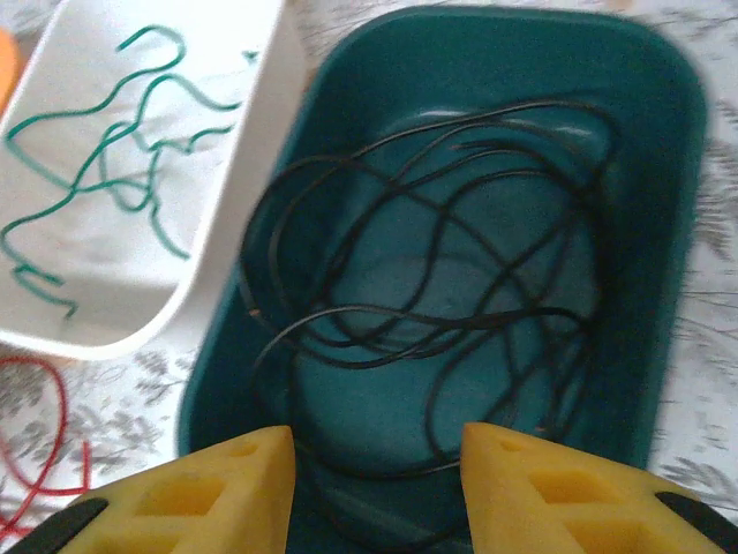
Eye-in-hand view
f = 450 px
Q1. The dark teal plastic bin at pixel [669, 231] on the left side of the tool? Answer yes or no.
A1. No.

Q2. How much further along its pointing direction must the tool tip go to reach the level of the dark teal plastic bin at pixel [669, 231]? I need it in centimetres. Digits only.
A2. 7.9

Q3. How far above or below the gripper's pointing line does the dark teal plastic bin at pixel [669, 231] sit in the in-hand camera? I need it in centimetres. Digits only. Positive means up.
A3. 2.0

